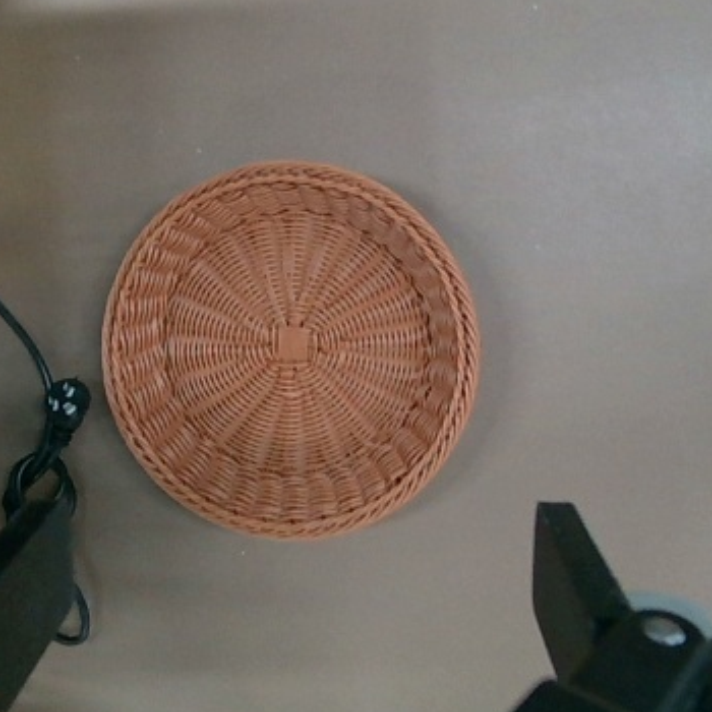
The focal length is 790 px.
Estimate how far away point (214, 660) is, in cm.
67.5
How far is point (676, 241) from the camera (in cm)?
64.9
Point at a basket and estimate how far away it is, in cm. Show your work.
Pixel: (291, 332)
Edges: (104, 350), (479, 350)
Size in the image = 479 - 104 = 375 px
True size ≈ 29.0 cm
Distance from the camera = focal length · true size / size in the image = 790 · 29.0 / 375 = 61.1 cm
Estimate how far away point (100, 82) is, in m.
0.661
